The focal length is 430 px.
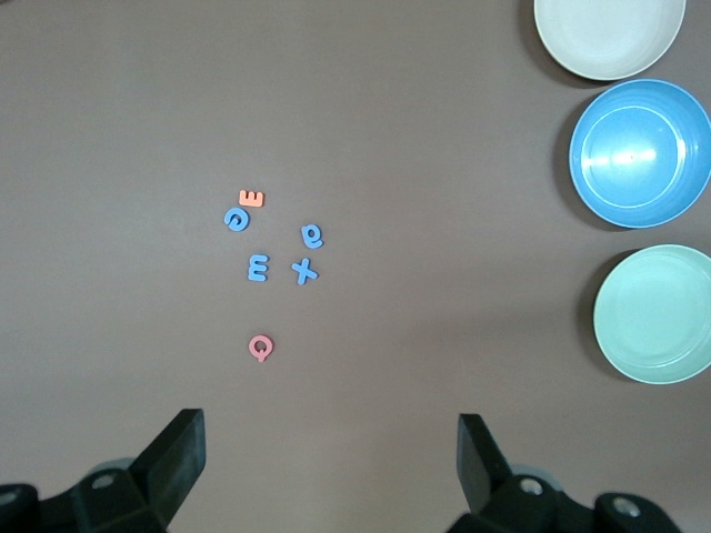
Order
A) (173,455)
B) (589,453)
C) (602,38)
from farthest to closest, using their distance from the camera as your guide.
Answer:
(589,453) → (602,38) → (173,455)

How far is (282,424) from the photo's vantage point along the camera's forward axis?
633mm

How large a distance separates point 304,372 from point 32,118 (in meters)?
0.52

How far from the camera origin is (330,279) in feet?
2.02

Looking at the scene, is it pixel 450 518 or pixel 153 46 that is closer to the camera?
pixel 153 46

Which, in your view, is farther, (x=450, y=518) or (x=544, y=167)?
(x=450, y=518)

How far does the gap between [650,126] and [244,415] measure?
709 mm

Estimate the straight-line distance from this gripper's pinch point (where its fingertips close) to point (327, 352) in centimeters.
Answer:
46.4

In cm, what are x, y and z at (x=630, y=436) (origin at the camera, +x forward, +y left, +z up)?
(63.7, -40.5, -24.8)

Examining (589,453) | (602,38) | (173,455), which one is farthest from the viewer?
(589,453)

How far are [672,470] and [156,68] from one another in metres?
0.95

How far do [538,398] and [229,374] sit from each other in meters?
0.45

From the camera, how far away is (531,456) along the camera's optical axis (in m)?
0.64

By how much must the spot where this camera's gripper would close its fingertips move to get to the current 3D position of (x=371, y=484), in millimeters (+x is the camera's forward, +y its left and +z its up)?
(478, -29, -258)

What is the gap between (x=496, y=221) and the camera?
1.997 feet

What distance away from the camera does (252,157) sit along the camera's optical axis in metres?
0.60

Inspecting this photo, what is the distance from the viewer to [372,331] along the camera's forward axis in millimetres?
621

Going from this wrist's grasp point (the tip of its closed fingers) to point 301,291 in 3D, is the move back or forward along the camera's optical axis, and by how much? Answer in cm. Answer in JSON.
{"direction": "forward", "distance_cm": 45.2}

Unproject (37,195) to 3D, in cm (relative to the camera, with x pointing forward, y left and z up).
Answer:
(60.3, 45.5, 10.6)

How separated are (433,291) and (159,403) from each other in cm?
43.4

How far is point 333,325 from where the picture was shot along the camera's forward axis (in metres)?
0.62

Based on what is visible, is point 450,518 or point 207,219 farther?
point 450,518

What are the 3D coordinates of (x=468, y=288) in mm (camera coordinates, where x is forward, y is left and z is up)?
(617, -156, -24)

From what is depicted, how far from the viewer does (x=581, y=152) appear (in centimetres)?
59.3

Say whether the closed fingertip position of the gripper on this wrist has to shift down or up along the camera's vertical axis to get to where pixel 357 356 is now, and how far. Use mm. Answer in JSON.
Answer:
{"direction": "down", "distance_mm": 62}

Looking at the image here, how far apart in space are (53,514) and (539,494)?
0.11m

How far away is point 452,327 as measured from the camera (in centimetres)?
62.1
